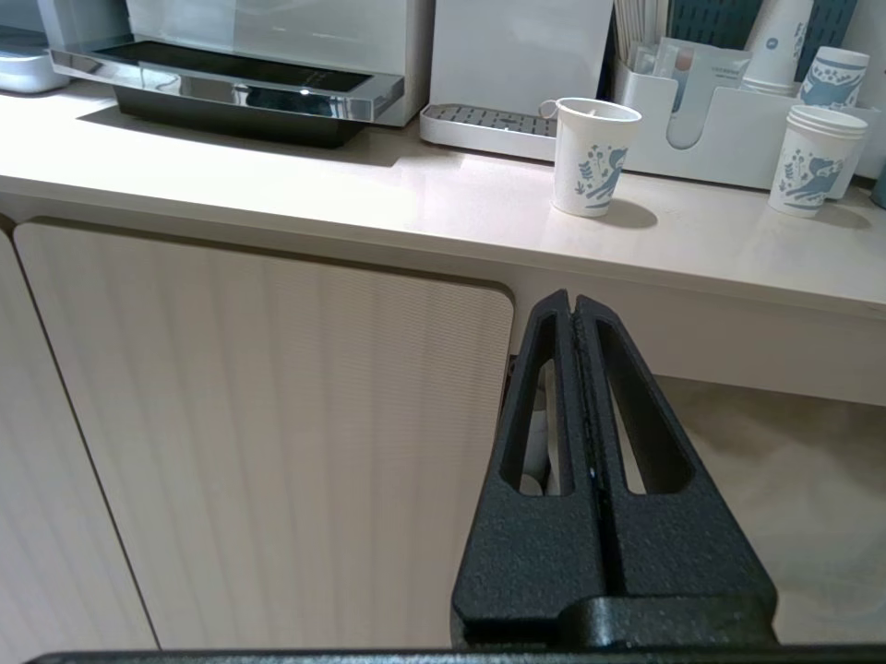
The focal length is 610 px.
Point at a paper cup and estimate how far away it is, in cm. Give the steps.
Position in the image: (829, 90)
Opposite edges: (809, 71), (860, 86)
Span in pixels = √((860 − 809)² + (86 − 71)²) = 53 px
Real span ≈ 5.6 cm
Depth = focal length × real span ÷ span in pixels = 610 × 5.6 ÷ 53 = 64.5 cm
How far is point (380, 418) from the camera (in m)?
0.57
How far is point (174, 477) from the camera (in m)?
0.63
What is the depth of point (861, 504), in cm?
76.2
